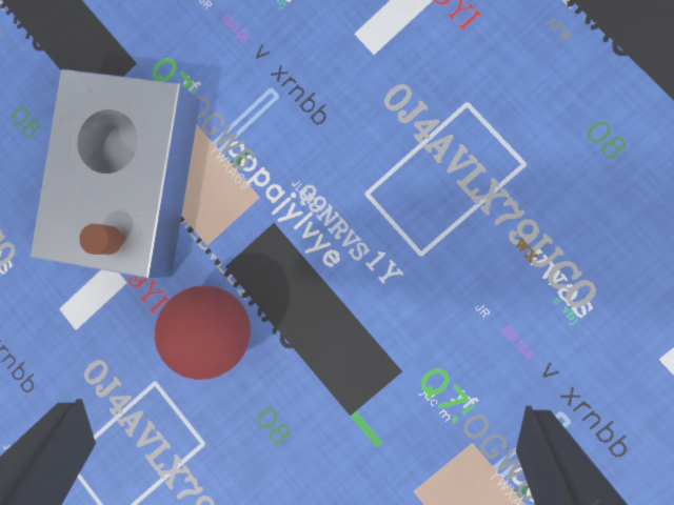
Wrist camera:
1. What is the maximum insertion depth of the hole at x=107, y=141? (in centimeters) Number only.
1.6
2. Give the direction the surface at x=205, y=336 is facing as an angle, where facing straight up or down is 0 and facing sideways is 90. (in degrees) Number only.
24
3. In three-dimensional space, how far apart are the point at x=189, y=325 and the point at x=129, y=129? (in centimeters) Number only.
8.7
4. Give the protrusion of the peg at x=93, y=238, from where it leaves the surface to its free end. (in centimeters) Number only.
0.9
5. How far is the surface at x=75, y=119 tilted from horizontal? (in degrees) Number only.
0
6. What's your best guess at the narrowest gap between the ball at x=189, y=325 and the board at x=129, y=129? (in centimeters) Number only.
1.1
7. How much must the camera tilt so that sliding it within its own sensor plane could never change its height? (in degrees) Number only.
8
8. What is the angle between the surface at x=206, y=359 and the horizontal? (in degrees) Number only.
37
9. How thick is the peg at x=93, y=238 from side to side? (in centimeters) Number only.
1.1
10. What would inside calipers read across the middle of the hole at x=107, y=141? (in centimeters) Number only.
2.3
